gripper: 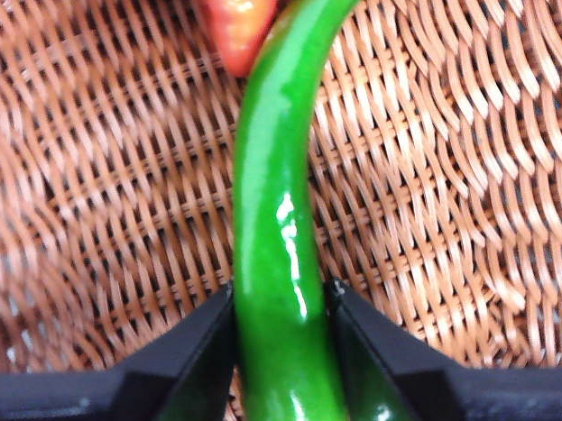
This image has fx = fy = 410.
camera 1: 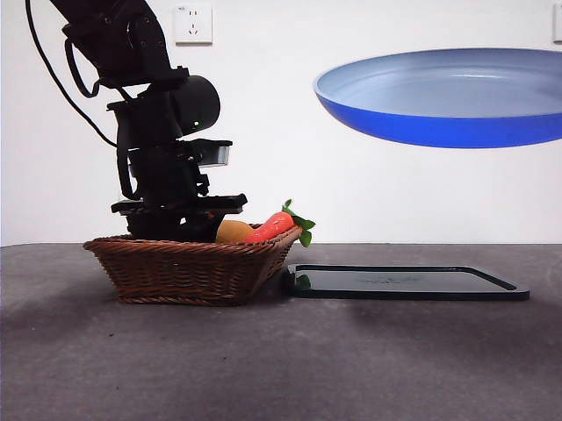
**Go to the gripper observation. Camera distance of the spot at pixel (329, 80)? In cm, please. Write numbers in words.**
Fifteen centimetres.

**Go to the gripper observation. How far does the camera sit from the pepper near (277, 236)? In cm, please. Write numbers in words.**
Eleven centimetres.

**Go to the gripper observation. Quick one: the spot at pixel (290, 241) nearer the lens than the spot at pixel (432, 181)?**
Yes.

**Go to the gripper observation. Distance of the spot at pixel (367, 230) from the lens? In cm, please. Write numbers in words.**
Fifteen centimetres.

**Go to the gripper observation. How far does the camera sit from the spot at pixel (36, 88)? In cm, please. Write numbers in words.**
Fifteen centimetres.

